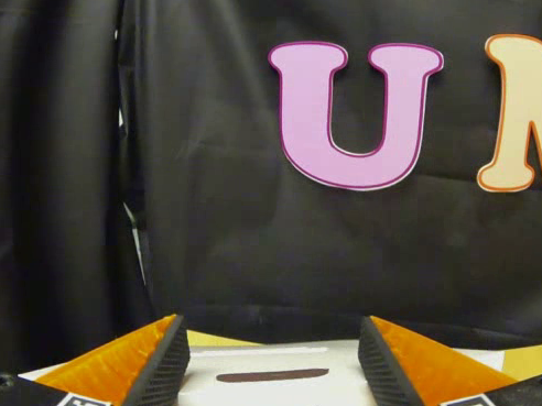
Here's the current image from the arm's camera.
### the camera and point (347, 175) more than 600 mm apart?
no

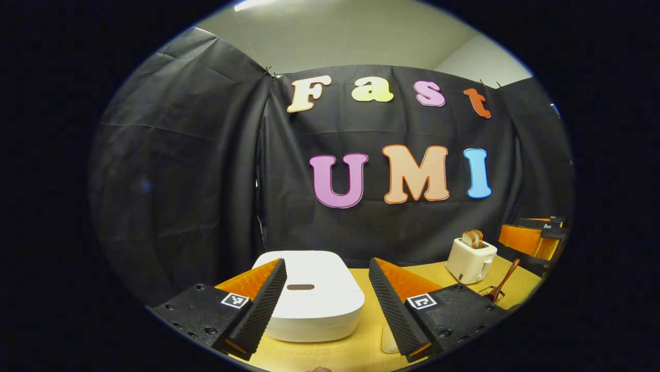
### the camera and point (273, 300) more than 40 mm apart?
yes

